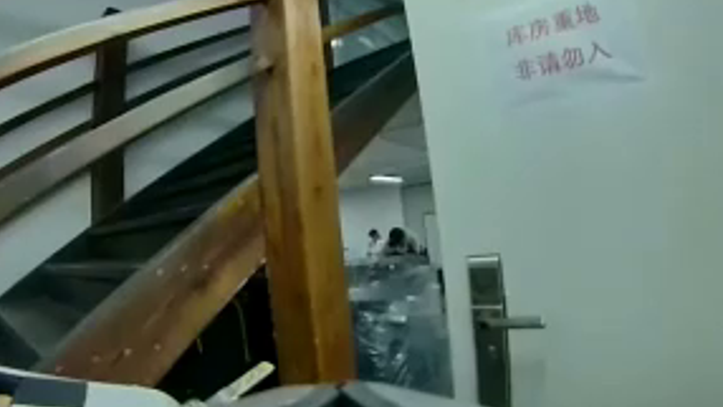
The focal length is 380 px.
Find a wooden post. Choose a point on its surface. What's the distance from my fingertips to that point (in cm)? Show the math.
Where the fingertips would meet: pixel (319, 371), depth ≈ 10.7 cm
Wooden post: pixel (291, 94), depth ≈ 92.3 cm
Forward = object depth - fingertip depth = 92.3 - 10.7 = 81.6 cm
Right of the fingertips ≈ -12.0 cm
Down from the fingertips ≈ -29.3 cm
Total distance = √(forward² + right² + down²) = √(81.6² + (-12.0)² + (-29.3)²) = 87.5 cm
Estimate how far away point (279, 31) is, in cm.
95.8
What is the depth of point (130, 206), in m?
1.679
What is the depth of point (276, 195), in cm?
93.9
